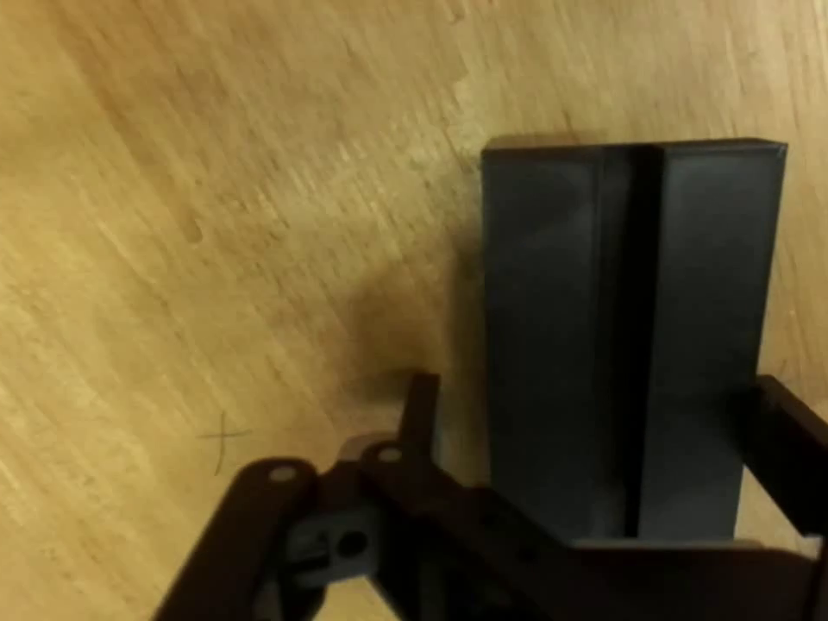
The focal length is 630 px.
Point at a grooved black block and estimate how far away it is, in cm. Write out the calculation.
Pixel: (630, 225)
Opposite edges: (487, 344), (760, 338)
Apparent size = sqrt((760 - 487)^2 + (344 - 338)^2) = 273 px
Actual size: about 6.1 cm
Depth = focal length * actual size / apparent size = 630 * 6.1 / 273 = 14.1 cm
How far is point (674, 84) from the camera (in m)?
0.138
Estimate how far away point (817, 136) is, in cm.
14.3
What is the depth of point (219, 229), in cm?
14.9
